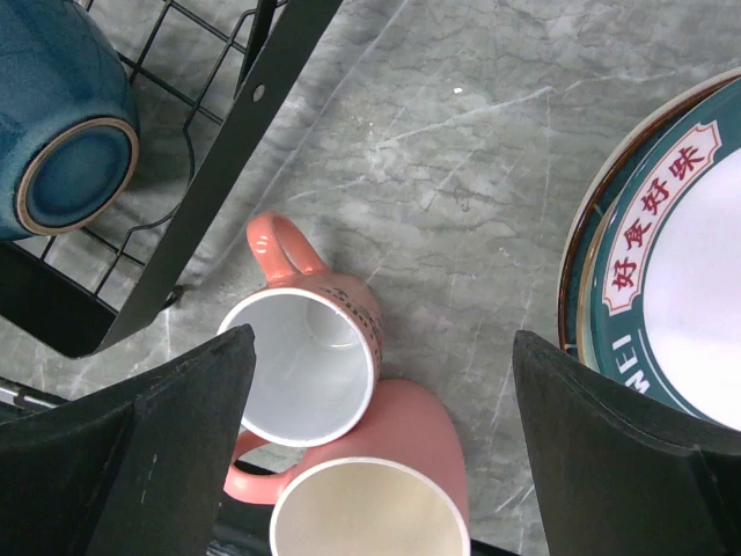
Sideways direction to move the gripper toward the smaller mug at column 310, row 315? left
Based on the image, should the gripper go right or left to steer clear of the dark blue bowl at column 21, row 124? right
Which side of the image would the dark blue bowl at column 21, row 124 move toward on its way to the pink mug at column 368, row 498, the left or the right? right
